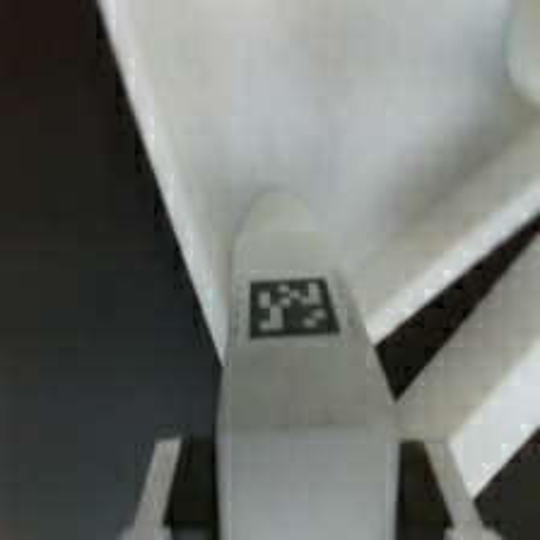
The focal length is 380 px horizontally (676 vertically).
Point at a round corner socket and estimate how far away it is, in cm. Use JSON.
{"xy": [273, 210], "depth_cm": 14.9}
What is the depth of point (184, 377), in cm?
16.6
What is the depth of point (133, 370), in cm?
16.4
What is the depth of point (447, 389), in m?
0.16
